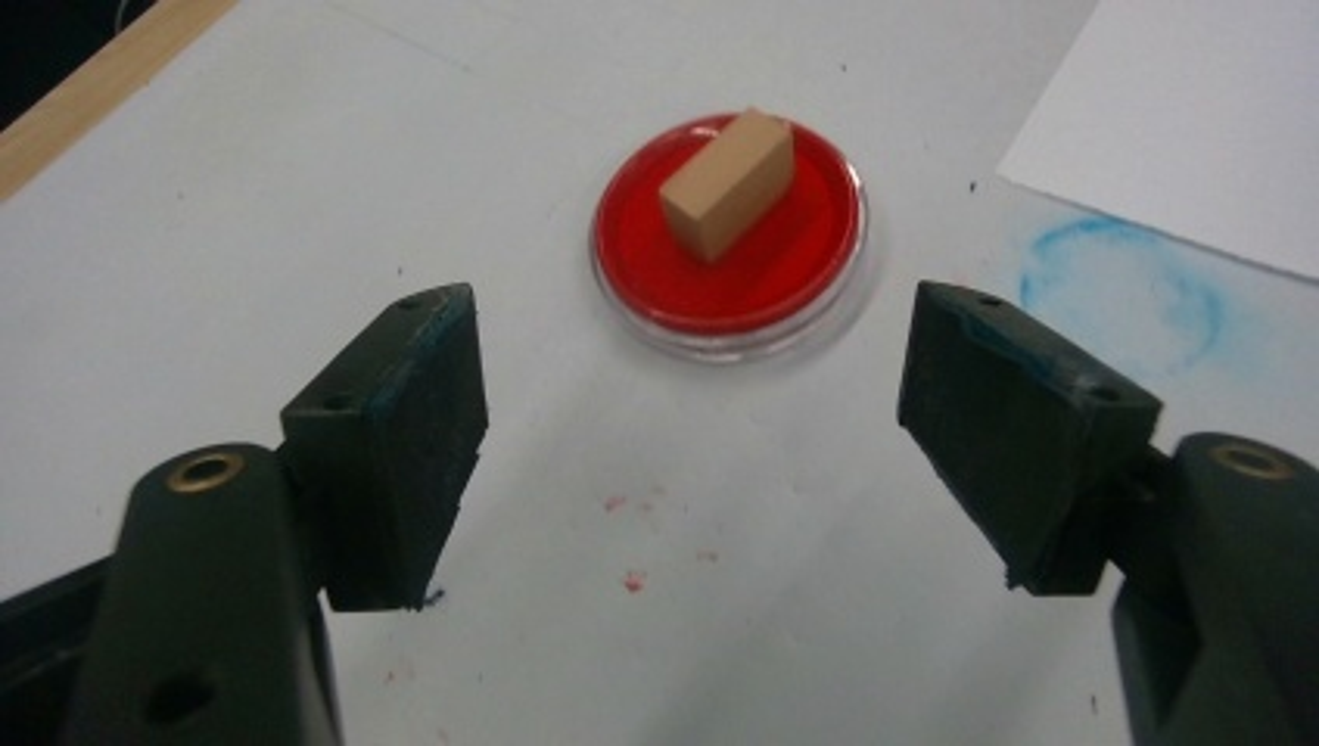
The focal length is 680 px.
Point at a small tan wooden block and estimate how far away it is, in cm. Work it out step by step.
Location: (732, 184)
Edge pixels: (677, 235), (789, 123)
Apparent size = sqrt((789 - 677)^2 + (235 - 123)^2) = 158 px
Real size: about 4.0 cm
Distance = focal length * real size / apparent size = 680 * 4.0 / 158 = 17.2 cm
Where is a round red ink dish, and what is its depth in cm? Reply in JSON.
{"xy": [695, 271], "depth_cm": 18.9}
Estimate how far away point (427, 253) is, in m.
0.231
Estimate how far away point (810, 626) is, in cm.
15.7
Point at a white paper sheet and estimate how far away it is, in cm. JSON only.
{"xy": [1193, 116], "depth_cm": 19.0}
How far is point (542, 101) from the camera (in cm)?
25.0
